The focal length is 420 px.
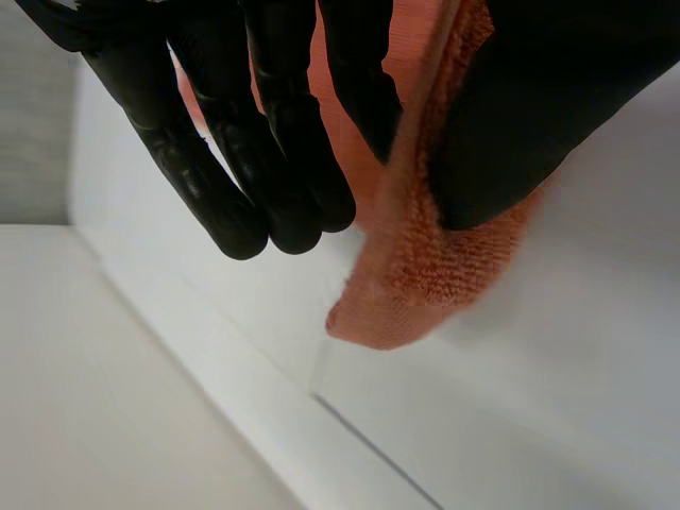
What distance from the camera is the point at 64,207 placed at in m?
0.61

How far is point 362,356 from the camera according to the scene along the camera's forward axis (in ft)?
0.71

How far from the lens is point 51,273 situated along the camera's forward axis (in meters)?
0.48

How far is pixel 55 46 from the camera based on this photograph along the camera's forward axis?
526 mm

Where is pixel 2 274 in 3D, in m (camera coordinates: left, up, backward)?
(0.374, -0.018, -0.456)

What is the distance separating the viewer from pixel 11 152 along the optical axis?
0.54 metres

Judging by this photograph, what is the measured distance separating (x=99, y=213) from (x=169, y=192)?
0.21 m

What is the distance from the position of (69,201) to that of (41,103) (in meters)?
0.14

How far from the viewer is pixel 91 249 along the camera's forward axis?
0.56 metres

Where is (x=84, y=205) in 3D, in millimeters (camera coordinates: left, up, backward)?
(352, 73, -567)

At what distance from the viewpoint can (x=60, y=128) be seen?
56.5 cm

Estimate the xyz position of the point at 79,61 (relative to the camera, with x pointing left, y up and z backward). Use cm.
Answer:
(34.8, 26.3, -54.9)

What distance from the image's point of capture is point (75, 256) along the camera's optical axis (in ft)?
1.75

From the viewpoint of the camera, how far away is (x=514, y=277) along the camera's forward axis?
0.15 m
